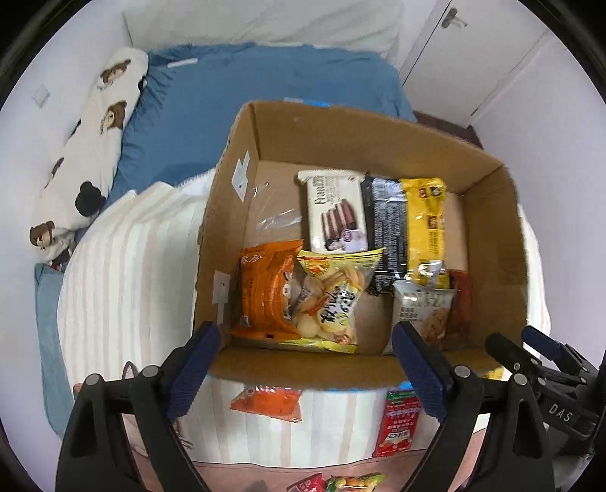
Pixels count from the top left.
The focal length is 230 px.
Operator: Which is nearer in depth, the blue quilt at 227,113 or the black pack at 386,224?
Robot: The black pack, it seems.
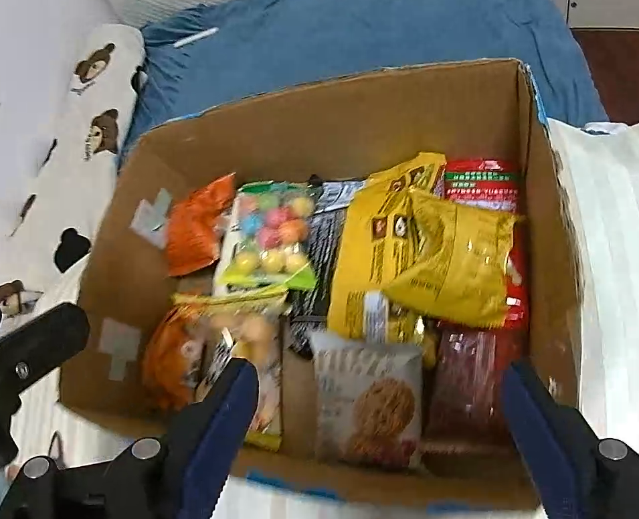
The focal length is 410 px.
Operator: Which is nearer in depth, the open cardboard box at 314,118 or the yellow bag at 421,251?
Robot: The yellow bag, it seems.
